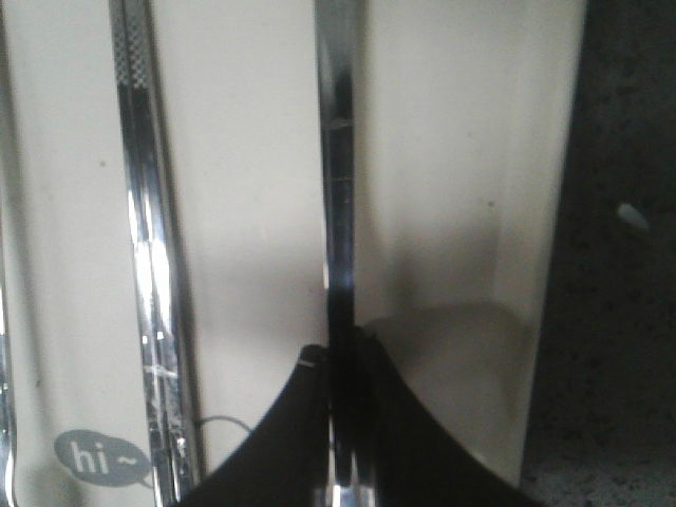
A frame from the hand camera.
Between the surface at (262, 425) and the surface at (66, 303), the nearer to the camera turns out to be the surface at (262, 425).
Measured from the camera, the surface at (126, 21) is 4.7 in away.
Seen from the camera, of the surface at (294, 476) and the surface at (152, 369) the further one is the surface at (152, 369).
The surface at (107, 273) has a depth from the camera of 5.5 in.
